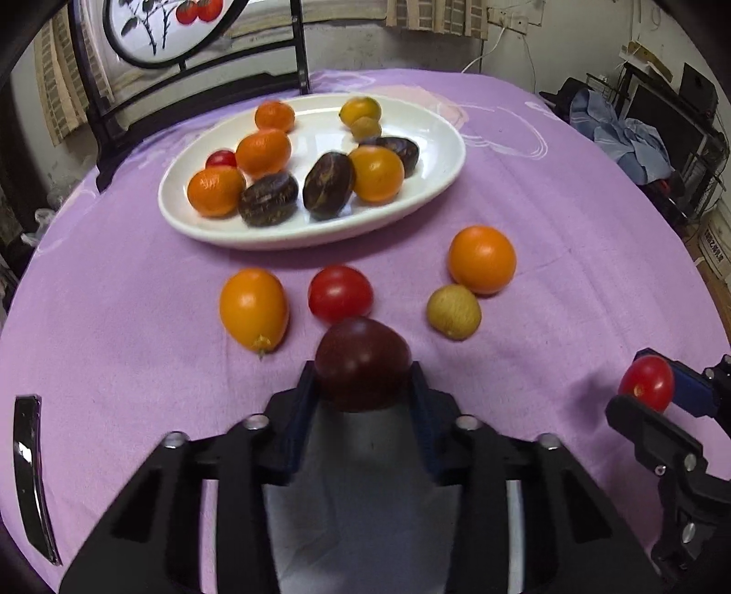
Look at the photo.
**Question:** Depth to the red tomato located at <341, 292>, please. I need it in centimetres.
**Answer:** Approximately 12.6 centimetres

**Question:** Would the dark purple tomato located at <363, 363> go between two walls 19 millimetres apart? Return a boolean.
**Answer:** False

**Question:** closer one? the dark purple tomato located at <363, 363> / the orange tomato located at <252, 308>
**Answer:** The dark purple tomato

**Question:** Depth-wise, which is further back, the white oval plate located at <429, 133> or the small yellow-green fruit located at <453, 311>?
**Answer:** The white oval plate

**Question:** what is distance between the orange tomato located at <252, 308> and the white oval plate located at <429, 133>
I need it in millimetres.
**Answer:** Approximately 222 millimetres

